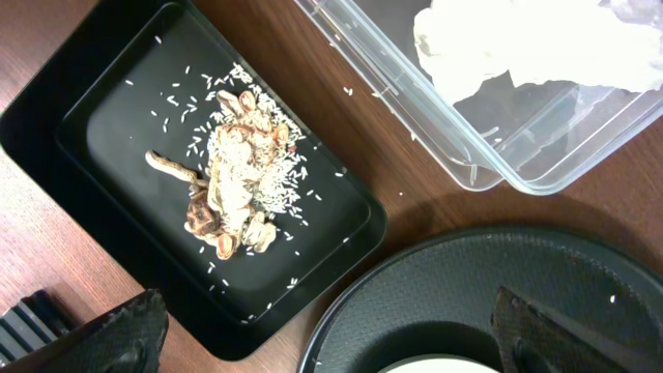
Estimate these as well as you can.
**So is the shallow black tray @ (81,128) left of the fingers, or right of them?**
Left.

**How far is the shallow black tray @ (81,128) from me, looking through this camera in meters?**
0.292 m.

